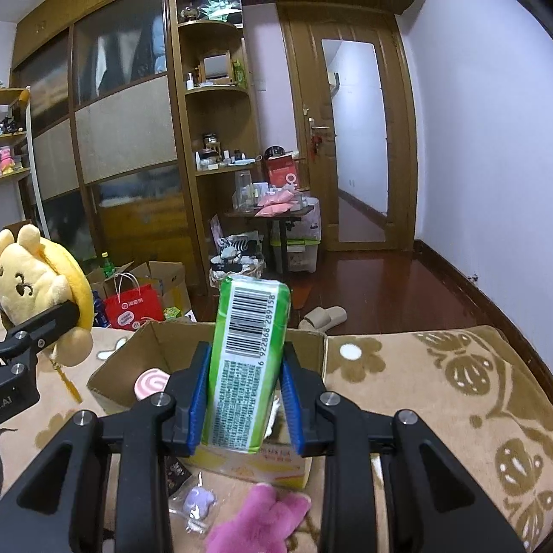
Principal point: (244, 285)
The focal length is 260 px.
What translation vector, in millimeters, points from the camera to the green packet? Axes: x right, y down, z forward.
[4, 10, 99]
